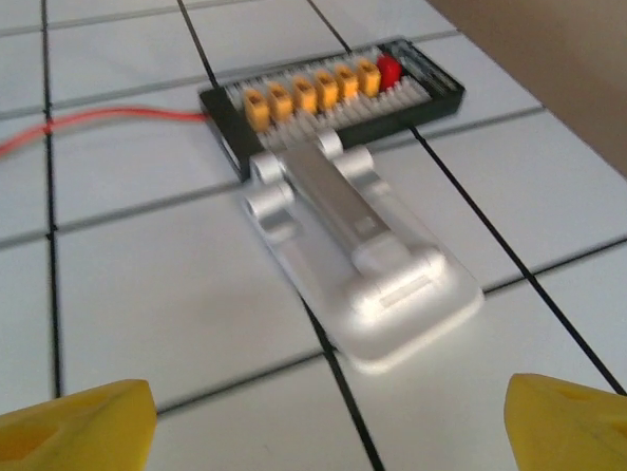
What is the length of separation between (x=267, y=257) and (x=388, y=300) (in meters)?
0.062

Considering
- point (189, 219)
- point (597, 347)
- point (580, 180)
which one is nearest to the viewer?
point (597, 347)

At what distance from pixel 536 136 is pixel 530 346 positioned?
5.63 inches

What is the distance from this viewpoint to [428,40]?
31.8 cm

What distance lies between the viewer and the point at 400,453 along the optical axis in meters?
0.144

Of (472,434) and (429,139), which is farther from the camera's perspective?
(429,139)

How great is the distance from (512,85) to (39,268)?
30.2 cm

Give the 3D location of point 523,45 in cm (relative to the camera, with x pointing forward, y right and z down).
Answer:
(32.8, 16.5, -14.9)

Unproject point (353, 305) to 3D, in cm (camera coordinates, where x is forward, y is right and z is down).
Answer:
(16.2, 1.5, 2.7)

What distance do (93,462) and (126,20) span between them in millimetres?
338

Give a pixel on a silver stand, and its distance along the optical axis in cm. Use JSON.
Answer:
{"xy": [350, 243], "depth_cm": 17.1}

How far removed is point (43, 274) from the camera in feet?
0.604

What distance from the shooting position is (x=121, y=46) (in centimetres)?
29.8

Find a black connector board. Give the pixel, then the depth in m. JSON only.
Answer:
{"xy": [328, 88], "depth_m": 0.232}

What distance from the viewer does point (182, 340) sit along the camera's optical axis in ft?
0.549

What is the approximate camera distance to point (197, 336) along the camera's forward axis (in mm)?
169

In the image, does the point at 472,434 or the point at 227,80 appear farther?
the point at 227,80

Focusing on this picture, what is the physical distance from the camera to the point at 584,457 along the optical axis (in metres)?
0.065

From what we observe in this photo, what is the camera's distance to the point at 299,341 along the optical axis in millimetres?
168
